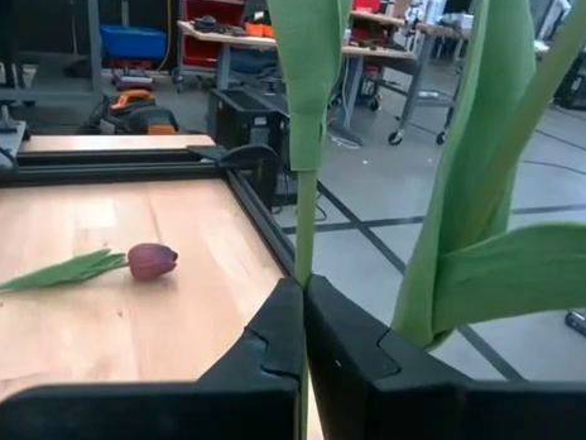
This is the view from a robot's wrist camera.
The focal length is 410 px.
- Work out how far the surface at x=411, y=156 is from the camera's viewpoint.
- 3.45 meters
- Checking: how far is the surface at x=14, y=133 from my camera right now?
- 0.58 meters
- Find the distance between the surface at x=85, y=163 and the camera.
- 0.56 meters
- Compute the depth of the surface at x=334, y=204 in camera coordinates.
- 2.47 meters
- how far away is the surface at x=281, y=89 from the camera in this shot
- 3.56 meters
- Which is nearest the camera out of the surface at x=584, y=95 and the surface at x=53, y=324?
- The surface at x=53, y=324
